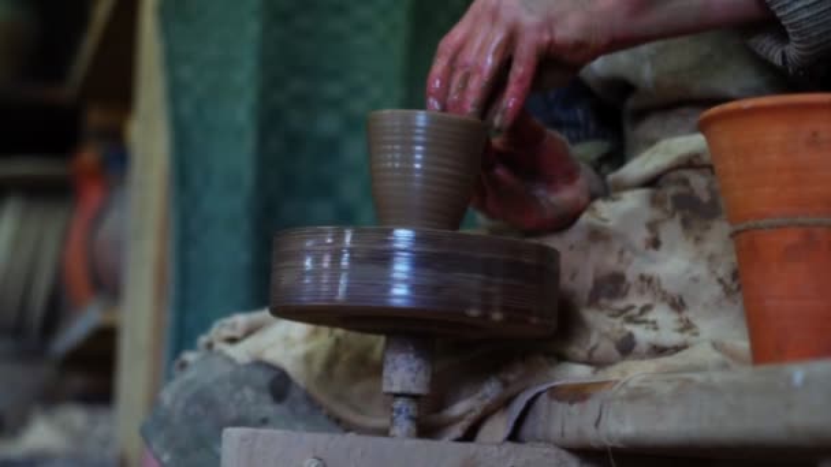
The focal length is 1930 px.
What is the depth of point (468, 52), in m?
1.73
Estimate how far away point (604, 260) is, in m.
1.81
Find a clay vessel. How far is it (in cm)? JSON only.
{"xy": [423, 167], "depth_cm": 169.3}
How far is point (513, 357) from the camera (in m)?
1.79
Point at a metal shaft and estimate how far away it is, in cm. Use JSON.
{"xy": [406, 381], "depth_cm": 168.1}
